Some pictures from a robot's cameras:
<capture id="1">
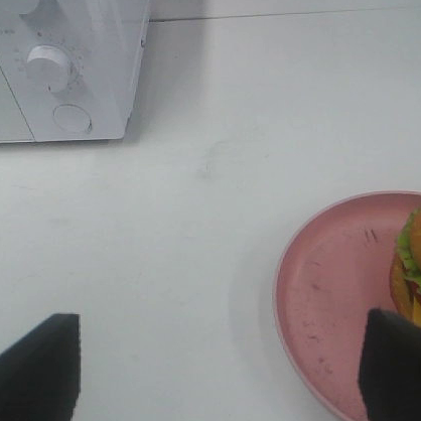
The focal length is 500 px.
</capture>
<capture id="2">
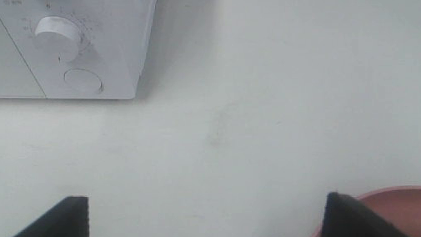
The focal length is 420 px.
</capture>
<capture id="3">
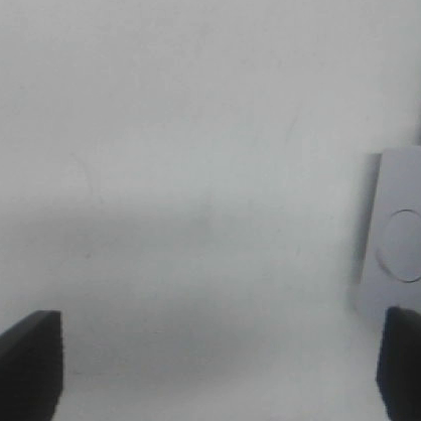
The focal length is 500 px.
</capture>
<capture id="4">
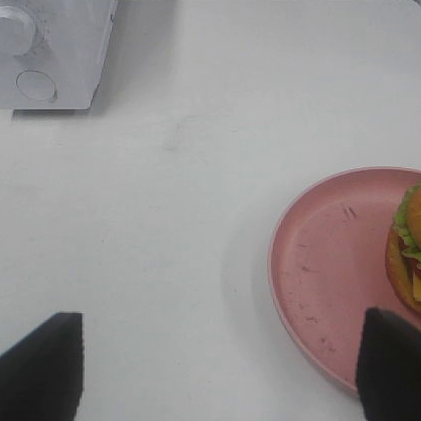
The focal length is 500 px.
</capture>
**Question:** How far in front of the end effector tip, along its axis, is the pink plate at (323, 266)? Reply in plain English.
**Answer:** 26.2cm ahead.

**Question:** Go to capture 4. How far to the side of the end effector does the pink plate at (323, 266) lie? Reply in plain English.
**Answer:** 8.8cm to the right, approximately.

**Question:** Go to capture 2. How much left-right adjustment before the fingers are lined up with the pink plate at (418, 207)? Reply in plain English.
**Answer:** Estimate: 17.8cm to the right.

